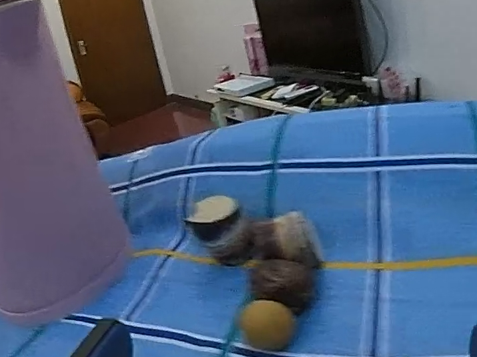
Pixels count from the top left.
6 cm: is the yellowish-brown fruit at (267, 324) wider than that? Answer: No.
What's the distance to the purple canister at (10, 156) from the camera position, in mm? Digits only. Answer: 213
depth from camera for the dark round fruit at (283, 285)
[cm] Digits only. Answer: 22.1
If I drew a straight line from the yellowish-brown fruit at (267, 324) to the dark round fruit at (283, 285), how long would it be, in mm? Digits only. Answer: 26
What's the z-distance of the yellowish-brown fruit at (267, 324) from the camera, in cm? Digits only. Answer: 20.4
